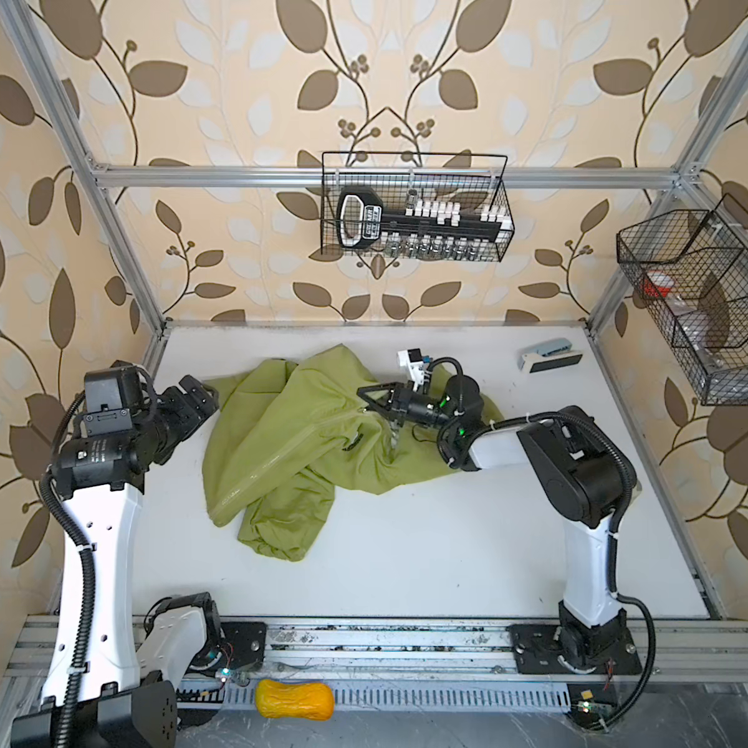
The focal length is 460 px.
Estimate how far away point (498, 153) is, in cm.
91.3
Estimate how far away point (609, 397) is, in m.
1.089
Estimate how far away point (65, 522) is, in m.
0.424
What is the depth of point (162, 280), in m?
1.164
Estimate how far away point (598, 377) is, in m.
1.130
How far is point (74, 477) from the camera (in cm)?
46.0
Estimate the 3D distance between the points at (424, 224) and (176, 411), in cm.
54.0
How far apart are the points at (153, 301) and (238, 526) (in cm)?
65.6
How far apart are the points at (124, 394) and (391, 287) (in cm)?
77.5
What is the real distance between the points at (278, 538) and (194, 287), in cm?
67.9
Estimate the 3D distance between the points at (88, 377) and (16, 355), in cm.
36.4
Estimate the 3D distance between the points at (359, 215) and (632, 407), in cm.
81.9
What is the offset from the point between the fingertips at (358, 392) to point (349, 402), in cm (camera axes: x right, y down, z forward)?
-1.7, 2.0, 1.7
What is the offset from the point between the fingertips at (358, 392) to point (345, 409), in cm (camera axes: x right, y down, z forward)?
-2.5, 3.4, 2.0
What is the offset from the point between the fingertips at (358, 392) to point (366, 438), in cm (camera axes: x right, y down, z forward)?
1.6, 9.2, 1.9
